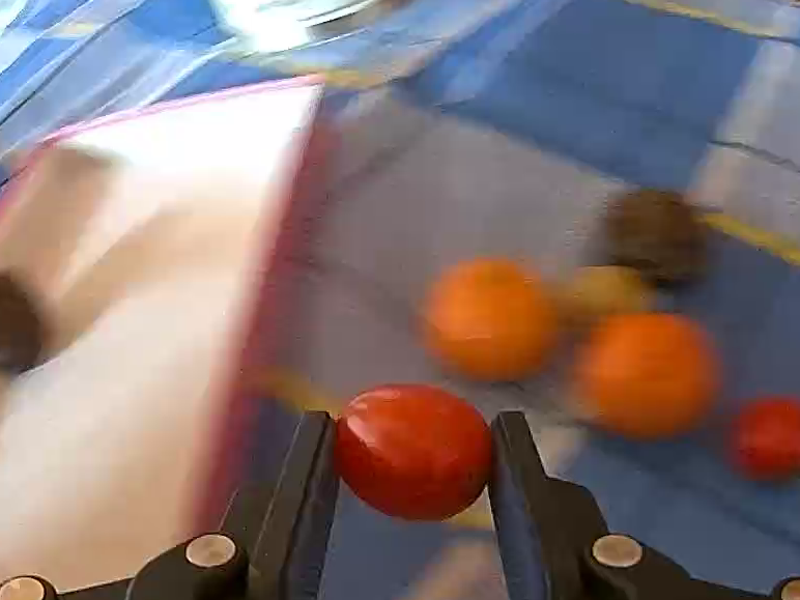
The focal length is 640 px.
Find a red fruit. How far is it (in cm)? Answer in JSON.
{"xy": [416, 450], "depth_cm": 10.7}
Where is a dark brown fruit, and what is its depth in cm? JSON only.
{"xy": [1, 329], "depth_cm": 24.2}
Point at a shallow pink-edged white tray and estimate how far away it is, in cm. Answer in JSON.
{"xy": [145, 230], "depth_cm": 30.0}
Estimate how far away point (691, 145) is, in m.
0.27
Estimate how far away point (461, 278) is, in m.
0.20
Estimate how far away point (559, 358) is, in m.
0.21
